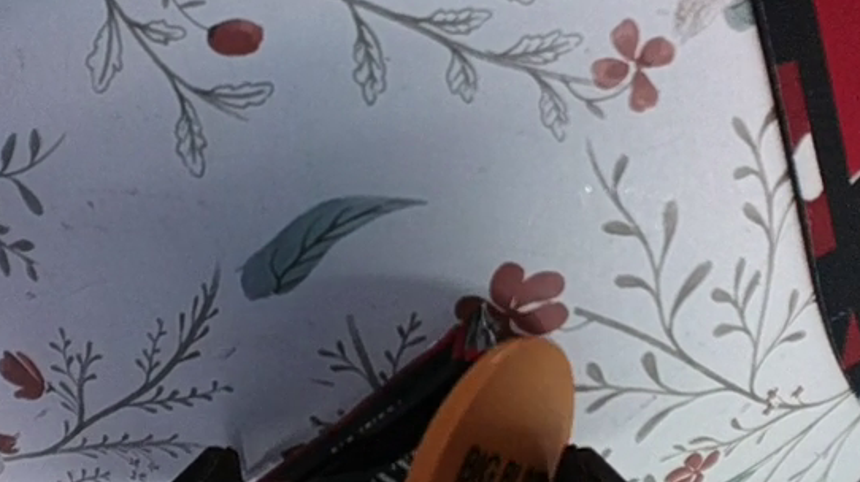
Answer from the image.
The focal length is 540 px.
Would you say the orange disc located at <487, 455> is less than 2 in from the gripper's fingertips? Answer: Yes
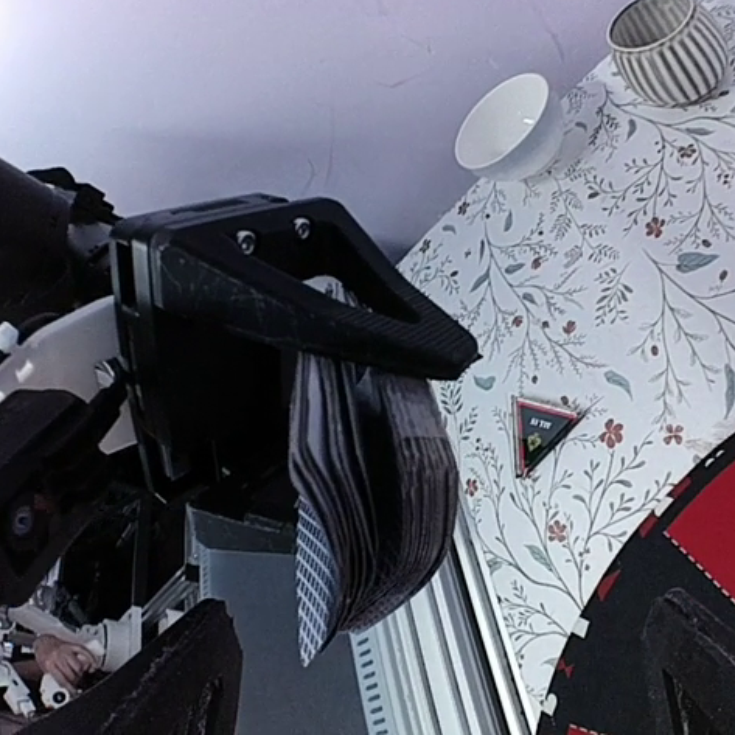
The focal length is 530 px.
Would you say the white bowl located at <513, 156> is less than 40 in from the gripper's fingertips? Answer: Yes
